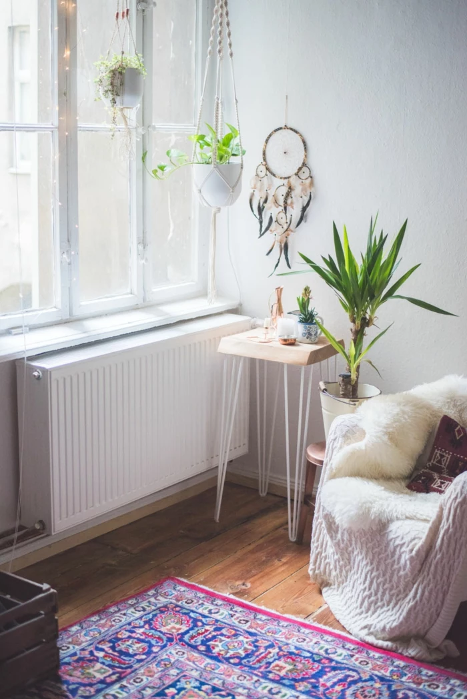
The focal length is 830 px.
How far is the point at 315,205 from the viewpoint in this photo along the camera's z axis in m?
3.56

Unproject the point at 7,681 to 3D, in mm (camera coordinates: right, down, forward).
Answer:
(-615, 901, 2240)

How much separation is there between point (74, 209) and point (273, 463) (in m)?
1.53

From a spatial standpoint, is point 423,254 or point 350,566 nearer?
point 350,566

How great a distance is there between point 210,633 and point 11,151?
1.76m

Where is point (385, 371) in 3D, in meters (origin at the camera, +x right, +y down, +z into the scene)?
(0.64, 0.09, 3.46)

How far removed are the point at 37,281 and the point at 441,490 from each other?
1.64 metres

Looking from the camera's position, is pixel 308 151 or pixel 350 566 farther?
pixel 308 151

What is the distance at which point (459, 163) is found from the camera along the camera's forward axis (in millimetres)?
3146

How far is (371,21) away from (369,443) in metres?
1.68

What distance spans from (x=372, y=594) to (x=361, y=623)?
10 cm

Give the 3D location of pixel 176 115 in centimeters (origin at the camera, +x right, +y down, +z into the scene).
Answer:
(-25, -103, 362)

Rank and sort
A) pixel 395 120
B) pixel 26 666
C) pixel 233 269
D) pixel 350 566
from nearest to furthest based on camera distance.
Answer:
pixel 26 666 → pixel 350 566 → pixel 395 120 → pixel 233 269

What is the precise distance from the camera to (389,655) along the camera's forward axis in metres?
2.55

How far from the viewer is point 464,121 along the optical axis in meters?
3.11

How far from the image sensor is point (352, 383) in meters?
3.14

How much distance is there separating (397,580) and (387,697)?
0.37 m

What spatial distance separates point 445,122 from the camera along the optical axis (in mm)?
3150

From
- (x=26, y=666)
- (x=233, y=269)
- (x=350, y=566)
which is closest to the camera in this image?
(x=26, y=666)

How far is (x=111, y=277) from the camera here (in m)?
3.43

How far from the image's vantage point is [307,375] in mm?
3711

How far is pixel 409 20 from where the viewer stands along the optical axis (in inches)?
125
